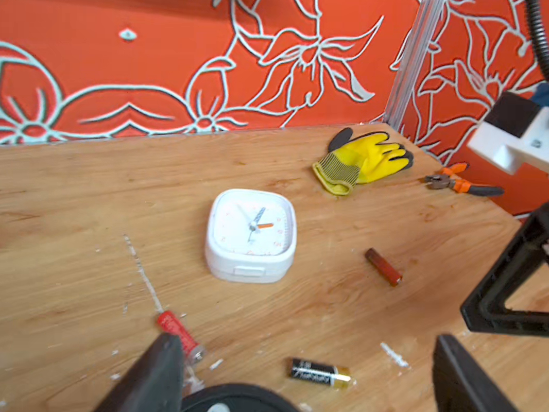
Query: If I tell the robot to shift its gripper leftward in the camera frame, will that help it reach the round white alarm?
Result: yes
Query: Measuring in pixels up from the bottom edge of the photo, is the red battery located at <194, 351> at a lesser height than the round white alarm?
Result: yes
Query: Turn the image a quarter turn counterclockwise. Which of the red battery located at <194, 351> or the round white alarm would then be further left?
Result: the round white alarm
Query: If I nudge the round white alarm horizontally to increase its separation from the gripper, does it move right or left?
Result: left
